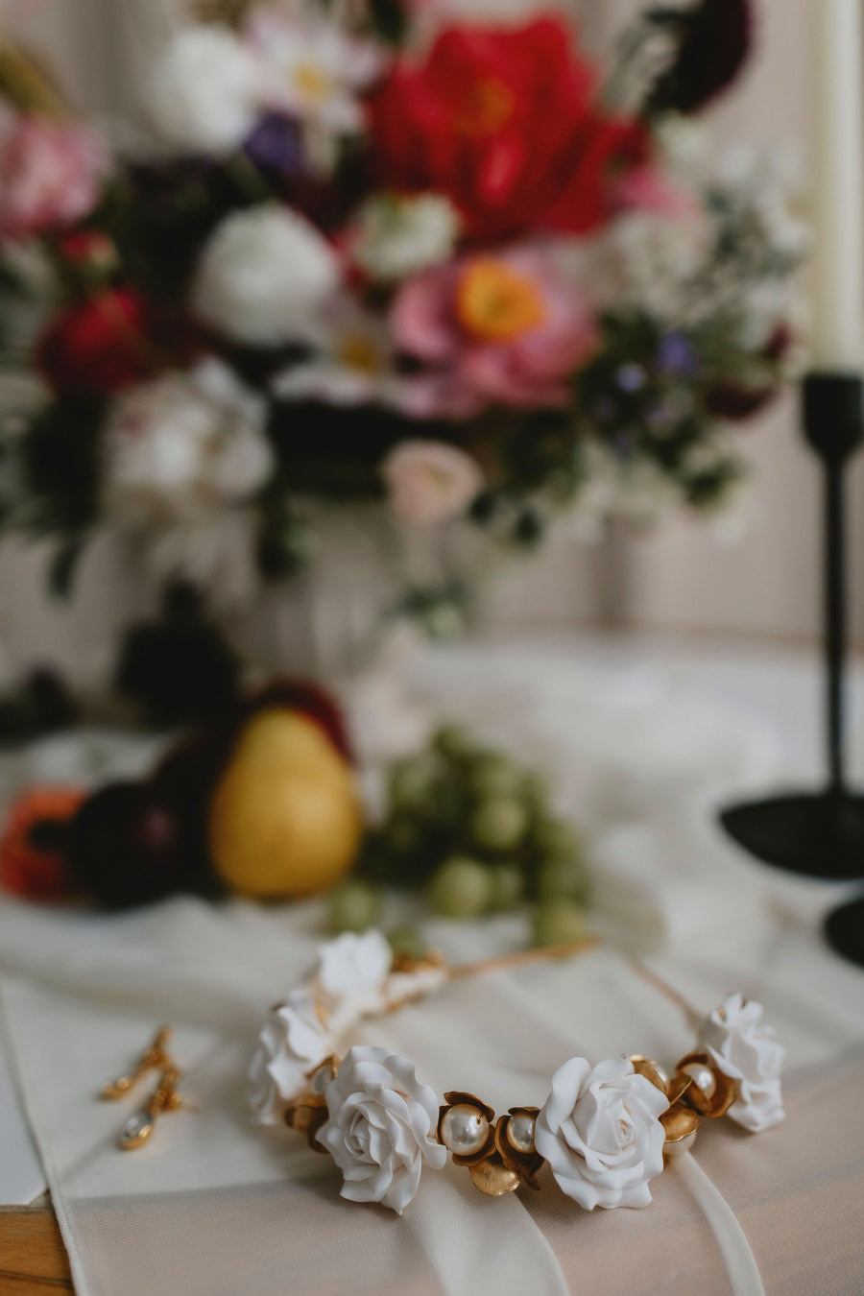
[request] What is the longest measurement of the floral headband at (511, 1150)? Spell it out.
[reply] fifteen centimetres
[request] Planning a pinch grasp: is the green grape bunch at (470, 844) narrower than the 11 centimetres finger gap?
[reply] yes
[request] The yellow pear at (284, 810) — how wide is it in reality? Spell it out.
[reply] six centimetres
[request] need distance the yellow pear at (284, 810) to the floral headband at (511, 1150)
Spell it out.
[reply] nineteen centimetres
[request] gripper aperture needed for the dark plum fruit at (131, 848)? Spell it out.
[reply] six centimetres
[request] Please compute the straight-line distance between the gold stem wire at (525, 958) and the dark plum fruit at (131, 848). Spell it out.
[reply] sixteen centimetres
[request] What's the depth to the gold stem wire at (525, 958)? Spell it out.
[reply] fifty-three centimetres
